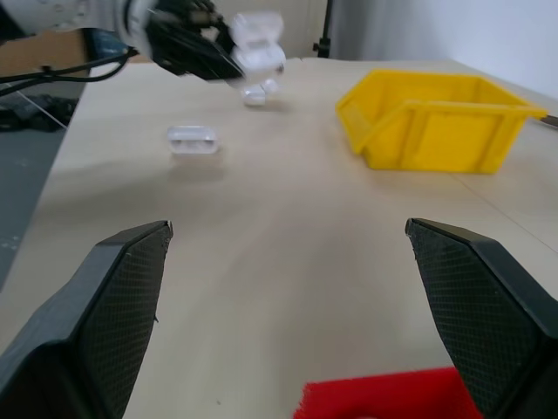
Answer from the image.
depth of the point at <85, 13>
Approx. 29.5 centimeters.
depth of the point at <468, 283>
Approx. 7.2 centimeters.
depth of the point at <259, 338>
Approx. 20.3 centimeters.
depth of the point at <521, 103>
Approx. 37.5 centimeters.
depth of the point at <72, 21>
Approx. 30.1 centimeters.
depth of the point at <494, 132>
Approx. 35.5 centimeters.
